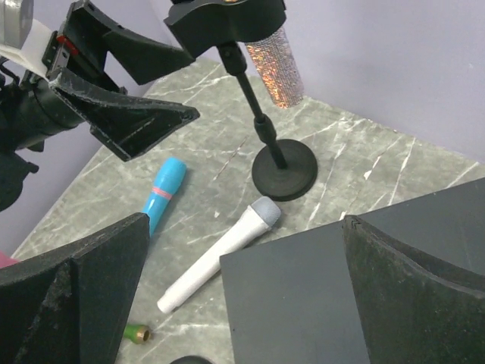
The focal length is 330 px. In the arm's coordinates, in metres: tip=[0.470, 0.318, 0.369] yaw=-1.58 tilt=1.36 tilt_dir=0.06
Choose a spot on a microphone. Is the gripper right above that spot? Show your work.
Microphone: pixel (258, 219)
Where the gripper would land: (323, 302)
Offset right in the picture ≈ -0.084 m
Offset up in the picture ≈ 0.118 m
Picture right, in the arm's axes = (cos(yaw), sin(yaw)) = (cos(-1.58), sin(-1.58)) = (-0.009, -1.000)
Picture up, in the arm's axes = (-sin(yaw), cos(yaw)) = (1.000, -0.009)
Move = offset right · picture right + offset up · picture up = -0.084 · (-0.009, -1.000) + 0.118 · (1.000, -0.009) = (0.119, 0.083) m
Goal = tip + move = (0.470, 0.318) + (0.119, 0.083) = (0.589, 0.401) m
Distance to move = √(0.119² + 0.083²) = 0.145 m
Lined up (within 0.02 m)? 0.145 ≥ 0.02, so no
